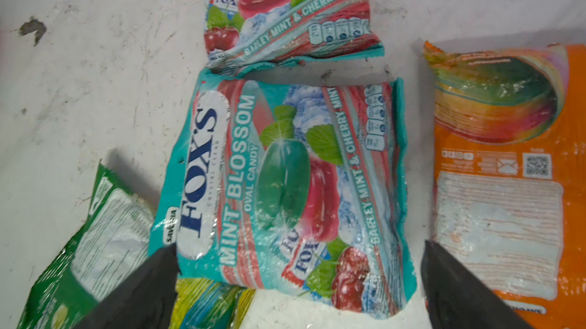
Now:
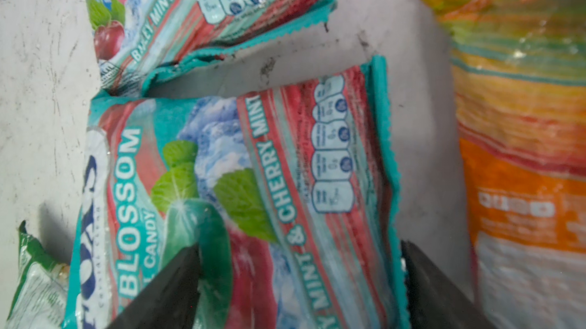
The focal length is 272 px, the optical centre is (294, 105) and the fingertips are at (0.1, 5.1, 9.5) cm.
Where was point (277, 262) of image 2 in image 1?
[340, 176]
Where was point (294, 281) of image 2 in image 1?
[350, 184]
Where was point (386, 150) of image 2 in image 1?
[402, 124]
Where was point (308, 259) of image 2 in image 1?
[360, 172]
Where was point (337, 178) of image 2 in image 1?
[378, 134]
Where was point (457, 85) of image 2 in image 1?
[436, 98]
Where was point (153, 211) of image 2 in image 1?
[258, 145]
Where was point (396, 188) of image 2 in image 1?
[404, 144]
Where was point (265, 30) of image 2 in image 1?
[341, 54]
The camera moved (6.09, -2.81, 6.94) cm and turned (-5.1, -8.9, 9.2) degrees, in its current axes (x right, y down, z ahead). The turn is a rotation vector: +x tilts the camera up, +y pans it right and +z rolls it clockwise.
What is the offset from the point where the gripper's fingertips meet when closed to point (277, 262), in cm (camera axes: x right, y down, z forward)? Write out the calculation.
Same point in image 1: (340, 176)
Lens distortion: small
With the camera's turn undone = (340, 176) rotated by (5.1, 8.9, -9.2) degrees = (393, 141)
Parallax in y = 141 - 262 = -121 px
Pixels from centre = 141 - 105 = 36 px
Depth = (focal length × move down - pixels from centre × move ahead) / parallax = (272 × (-2.81) - 36 × 6.94) / (-121) = (-764.32 - 249.84) / (-121) = -1014.16 / (-121) = 8.4 cm
Right of the camera ≈ -0.5 cm
Down from the camera ≈ 4.5 cm
Offset = (right, down, depth) - fingertips = (-0.5, 4.5, 8.4) - (0.1, 5.1, 9.5) = (-0.6, -0.6, -1.1) cm
If I closed now, would that point be between the fingertips? yes
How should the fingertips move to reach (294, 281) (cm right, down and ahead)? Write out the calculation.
Same point in image 1: (350, 184)
Lens distortion: small
With the camera's turn undone = (350, 184) rotated by (5.1, 8.9, -9.2) degrees = (405, 148)
Parallax in y = 148 - 281 = -133 px
Pixels from centre = 148 - 105 = 43 px
Depth = (focal length × move down - pixels from centre × move ahead) / parallax = (272 × (-2.81) - 43 × 6.94) / (-133) = (-764.32 - 298.42) / (-133) = -1062.74 / (-133) = 8.0 cm
Right of the camera ≈ 0.0 cm
Down from the camera ≈ 4.8 cm
Offset = (right, down, depth) - fingertips = (0.0, 4.8, 8.0) - (0.1, 5.1, 9.5) = (-0.1, -0.3, -1.5) cm
If I closed now, would that point be between the fingertips? yes
